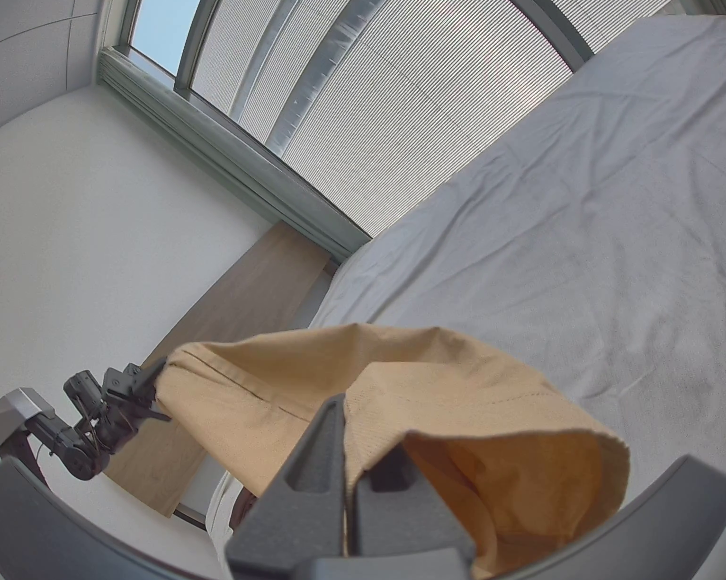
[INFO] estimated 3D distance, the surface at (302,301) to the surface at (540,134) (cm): 120.6
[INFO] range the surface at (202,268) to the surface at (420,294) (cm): 106.3
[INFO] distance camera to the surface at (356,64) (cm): 84.2
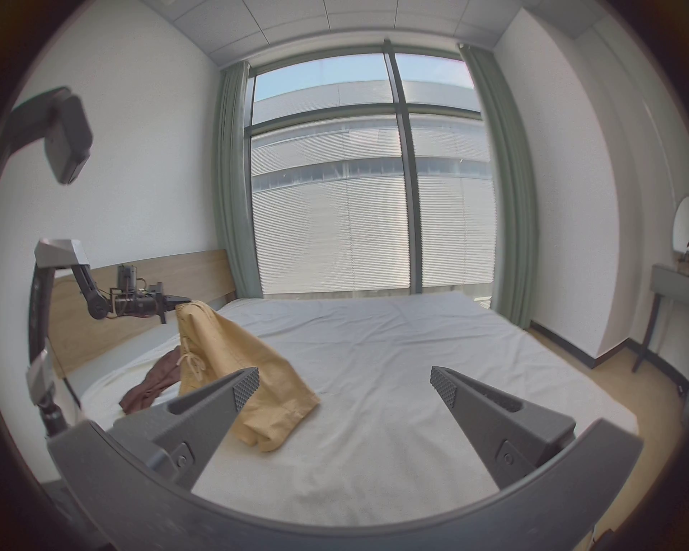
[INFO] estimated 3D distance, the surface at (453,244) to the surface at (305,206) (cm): 128.1
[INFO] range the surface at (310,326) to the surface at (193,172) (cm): 155.5
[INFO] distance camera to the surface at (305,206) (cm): 153.2
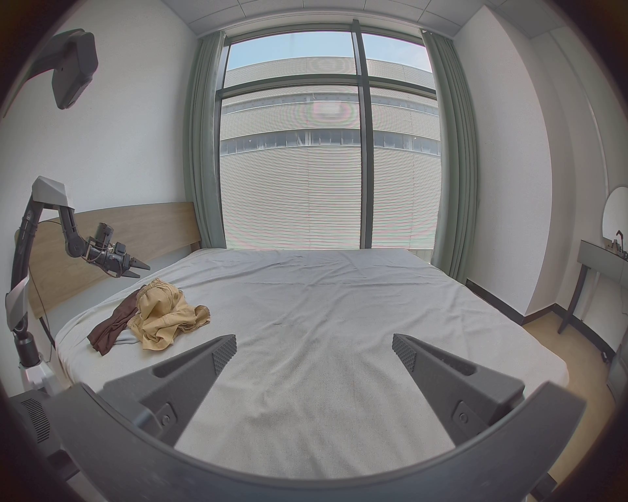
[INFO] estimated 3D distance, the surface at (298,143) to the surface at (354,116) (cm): 60.6
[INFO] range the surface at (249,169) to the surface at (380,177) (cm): 120.6
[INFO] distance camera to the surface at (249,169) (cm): 145.8
